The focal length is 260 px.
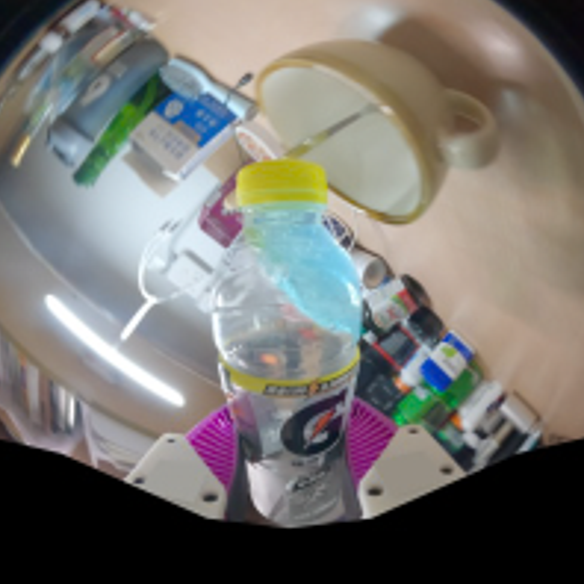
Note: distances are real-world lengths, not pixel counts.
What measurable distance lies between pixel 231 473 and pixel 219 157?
49.6 centimetres

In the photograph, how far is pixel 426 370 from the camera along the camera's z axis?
1.155ft

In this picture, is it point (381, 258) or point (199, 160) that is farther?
point (381, 258)

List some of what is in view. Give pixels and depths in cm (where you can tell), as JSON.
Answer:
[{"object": "clear plastic bottle", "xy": [284, 334]}, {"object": "cream cup", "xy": [373, 128]}, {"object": "shiny grey tabletop", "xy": [63, 261]}, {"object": "yellow cap", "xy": [281, 184], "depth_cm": 7.9}]

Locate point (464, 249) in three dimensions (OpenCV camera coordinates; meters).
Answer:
(0.155, -0.039, 0.191)

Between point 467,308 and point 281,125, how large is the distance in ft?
0.933

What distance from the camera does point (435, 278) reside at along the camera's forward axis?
286 mm

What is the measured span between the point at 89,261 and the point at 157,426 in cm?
47.2

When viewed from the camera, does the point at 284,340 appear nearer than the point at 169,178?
Yes

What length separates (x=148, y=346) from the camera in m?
0.589

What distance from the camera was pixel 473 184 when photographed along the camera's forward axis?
0.126 metres

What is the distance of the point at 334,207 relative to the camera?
37.8 centimetres

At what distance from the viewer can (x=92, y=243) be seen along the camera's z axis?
0.512 metres

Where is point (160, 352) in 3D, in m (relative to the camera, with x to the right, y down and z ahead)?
(-0.349, 0.160, 0.609)

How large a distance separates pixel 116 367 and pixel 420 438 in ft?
1.411

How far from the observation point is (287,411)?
8.4cm

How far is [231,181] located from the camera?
16.22 inches

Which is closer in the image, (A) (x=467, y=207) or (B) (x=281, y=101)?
(B) (x=281, y=101)
